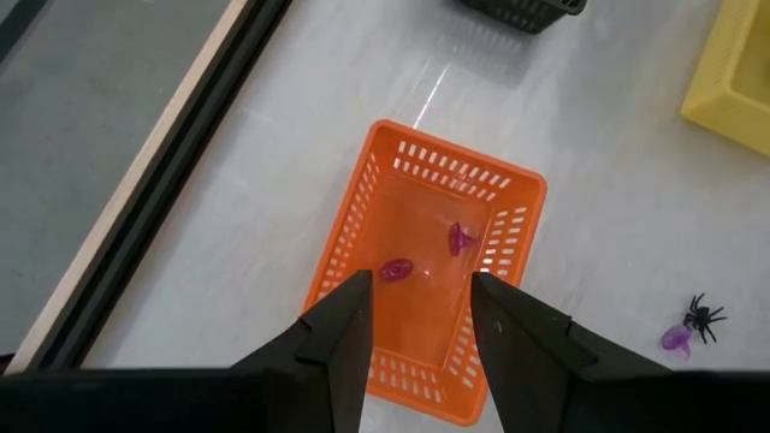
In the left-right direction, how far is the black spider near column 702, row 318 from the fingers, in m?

0.221 to the right

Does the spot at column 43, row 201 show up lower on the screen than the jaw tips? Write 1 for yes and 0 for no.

0

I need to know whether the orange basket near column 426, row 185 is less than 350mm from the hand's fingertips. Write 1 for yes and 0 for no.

1

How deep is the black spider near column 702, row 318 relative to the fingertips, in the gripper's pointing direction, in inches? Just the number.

5.8

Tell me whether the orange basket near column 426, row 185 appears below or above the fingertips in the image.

above

